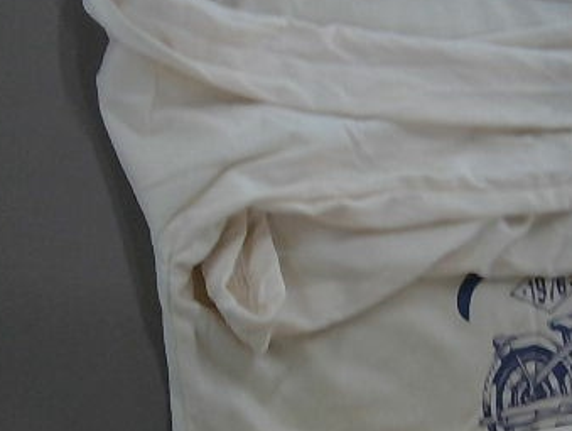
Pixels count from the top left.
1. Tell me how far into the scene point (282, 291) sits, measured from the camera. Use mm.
334
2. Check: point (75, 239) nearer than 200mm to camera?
no
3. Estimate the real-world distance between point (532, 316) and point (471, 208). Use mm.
59
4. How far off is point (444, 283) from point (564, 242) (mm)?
64
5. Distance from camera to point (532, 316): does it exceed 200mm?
yes
